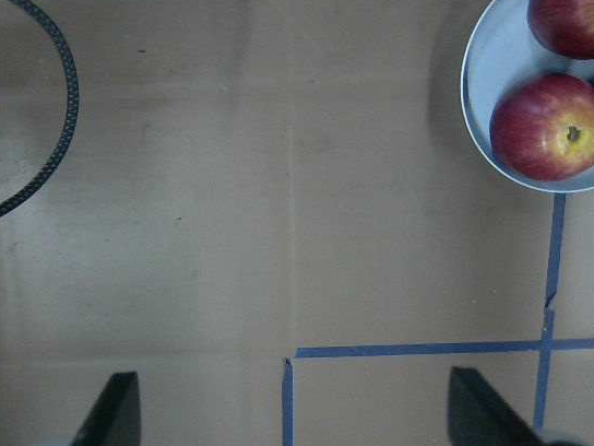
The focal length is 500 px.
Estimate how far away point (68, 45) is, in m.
0.41
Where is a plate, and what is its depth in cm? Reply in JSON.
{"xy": [505, 56], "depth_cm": 40.4}
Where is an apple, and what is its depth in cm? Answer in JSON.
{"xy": [546, 122], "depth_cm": 35.5}
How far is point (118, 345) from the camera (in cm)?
45.8
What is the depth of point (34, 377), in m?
0.46
